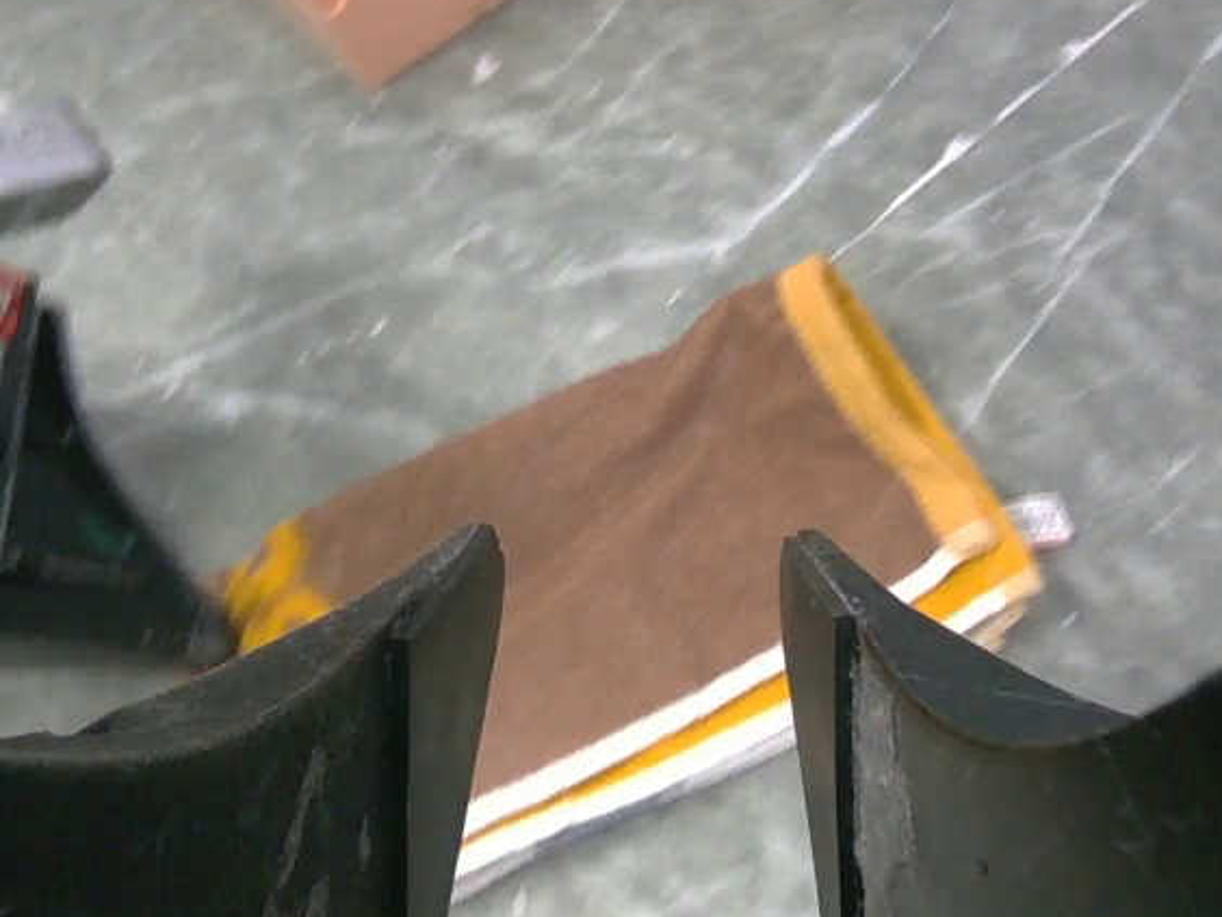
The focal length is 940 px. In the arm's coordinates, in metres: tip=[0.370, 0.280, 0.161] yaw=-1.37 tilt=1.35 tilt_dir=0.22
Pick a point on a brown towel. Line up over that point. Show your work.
Brown towel: at (757, 436)
Spot straight below the gripper: (698, 714)
Error right in the picture ≈ 0.020 m
Error up in the picture ≈ 0.084 m
Picture right, in the arm's axes = (cos(yaw), sin(yaw)) = (cos(-1.37), sin(-1.37)) = (0.199, -0.980)
Picture up, in the arm's axes = (-sin(yaw), cos(yaw)) = (0.980, 0.199)
Move = error right × picture right + error up × picture up = 0.020 × (0.199, -0.980) + 0.084 × (0.980, 0.199) = (0.086, -0.003) m
Target = tip + move = (0.370, 0.280) + (0.086, -0.003) = (0.456, 0.277) m
Distance to move = √(0.086² + (-0.003)²) = 0.086 m
Lined up before the move (within 0.02 m)? 0.086 ≥ 0.02, so no
